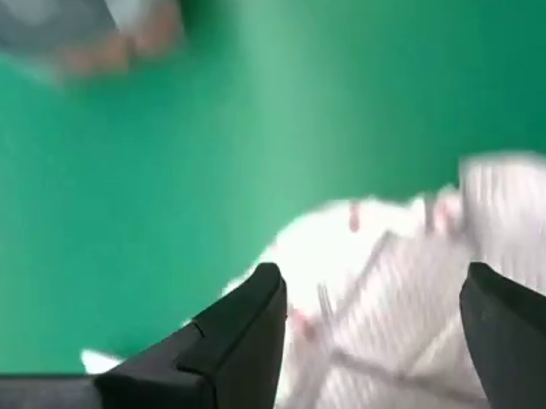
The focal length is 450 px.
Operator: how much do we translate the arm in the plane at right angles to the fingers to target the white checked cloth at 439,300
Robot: Right 5.2 cm / down 8.3 cm.
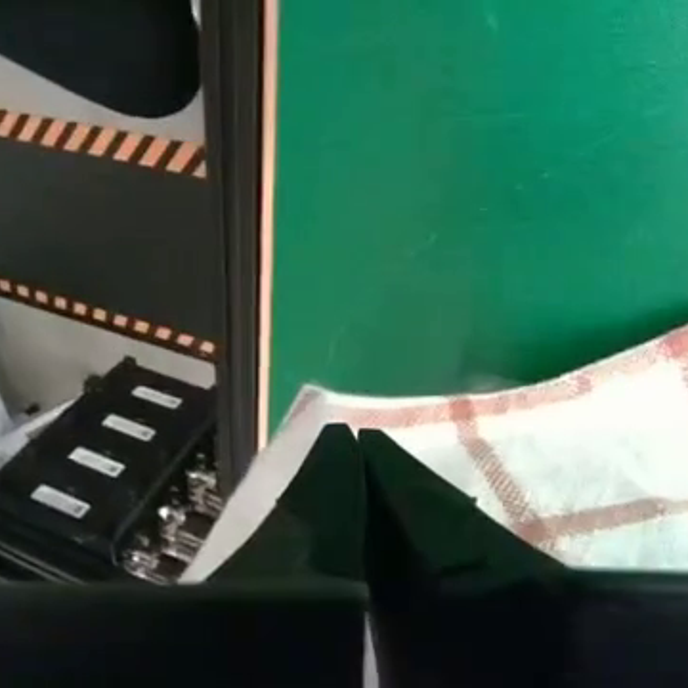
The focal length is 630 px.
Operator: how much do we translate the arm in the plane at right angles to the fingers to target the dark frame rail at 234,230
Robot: Left 3.3 cm / up 1.5 cm.
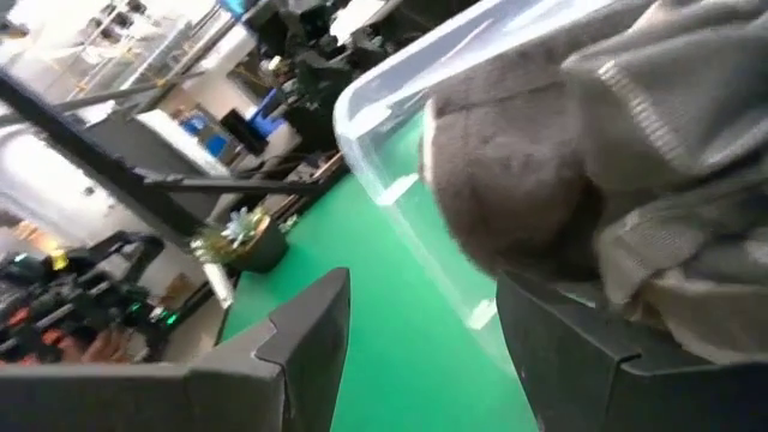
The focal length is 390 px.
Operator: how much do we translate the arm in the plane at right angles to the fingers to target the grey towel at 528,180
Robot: Right 3.1 cm / up 2.5 cm.
